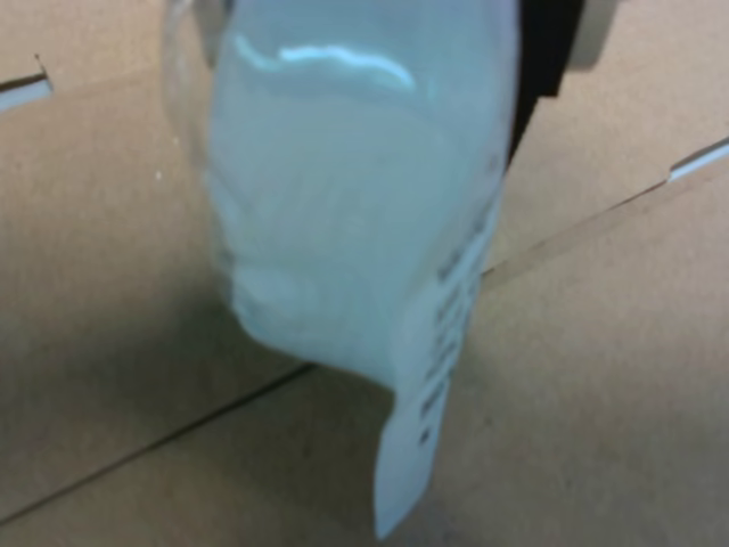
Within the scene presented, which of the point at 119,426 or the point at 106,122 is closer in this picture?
the point at 119,426

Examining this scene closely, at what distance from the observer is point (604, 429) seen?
0.333ft

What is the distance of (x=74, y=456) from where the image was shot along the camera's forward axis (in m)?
0.092

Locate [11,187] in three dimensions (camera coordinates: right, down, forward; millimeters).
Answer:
(-59, -14, 118)

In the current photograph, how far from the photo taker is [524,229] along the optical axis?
4.87 inches

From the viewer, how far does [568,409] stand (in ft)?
0.338

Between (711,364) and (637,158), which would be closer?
(711,364)

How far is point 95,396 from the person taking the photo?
0.321ft

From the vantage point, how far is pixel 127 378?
0.100 meters

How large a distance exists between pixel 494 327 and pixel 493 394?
0.012 meters

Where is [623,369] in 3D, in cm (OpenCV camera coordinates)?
(3.9, 1.5, 10.8)

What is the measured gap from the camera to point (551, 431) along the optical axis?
0.329 feet

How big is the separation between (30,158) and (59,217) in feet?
0.049

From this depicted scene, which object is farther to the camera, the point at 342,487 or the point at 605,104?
the point at 605,104

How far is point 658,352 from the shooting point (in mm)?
111

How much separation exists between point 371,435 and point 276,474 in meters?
0.014

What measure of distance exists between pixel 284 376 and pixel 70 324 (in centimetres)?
3.3
